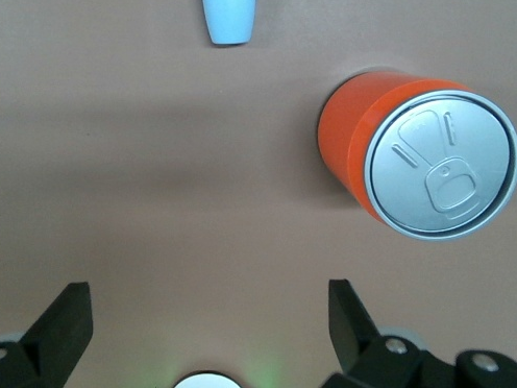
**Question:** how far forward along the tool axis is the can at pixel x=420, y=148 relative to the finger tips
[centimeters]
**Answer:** 25.4 centimeters.

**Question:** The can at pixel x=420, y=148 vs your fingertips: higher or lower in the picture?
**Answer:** Higher.

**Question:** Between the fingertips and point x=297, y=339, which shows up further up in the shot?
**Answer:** The fingertips.

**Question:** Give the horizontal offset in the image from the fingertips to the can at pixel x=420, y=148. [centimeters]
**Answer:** Right by 20.3 centimeters.

